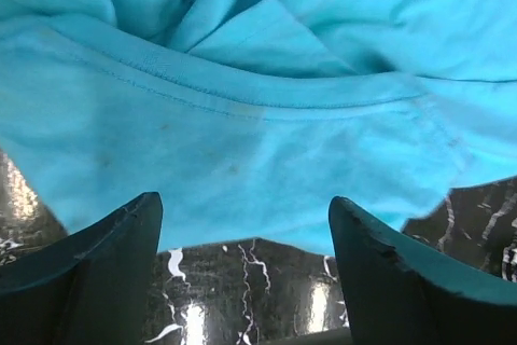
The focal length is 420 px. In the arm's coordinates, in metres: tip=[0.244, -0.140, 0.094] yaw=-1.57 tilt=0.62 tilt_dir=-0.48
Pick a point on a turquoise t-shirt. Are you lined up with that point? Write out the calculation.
Turquoise t-shirt: pixel (252, 56)
Spot straight below the gripper: (207, 155)
Gap right in the picture ~ 0.026 m
Gap up in the picture ~ 0.045 m
Picture right, in the arm's axes = (cos(yaw), sin(yaw)) = (cos(-1.57), sin(-1.57)) = (0.001, -1.000)
Picture up, in the arm's axes = (-sin(yaw), cos(yaw)) = (1.000, 0.001)
Move = gap right * picture right + gap up * picture up = 0.026 * (0.001, -1.000) + 0.045 * (1.000, 0.001) = (0.045, -0.026) m
Target = tip + move = (0.244, -0.140) + (0.045, -0.026) = (0.289, -0.166) m
Distance to move = sqrt(0.045**2 + (-0.026)**2) = 0.052 m
Lined up (within 0.02 m)? 0.052 >= 0.02, so no
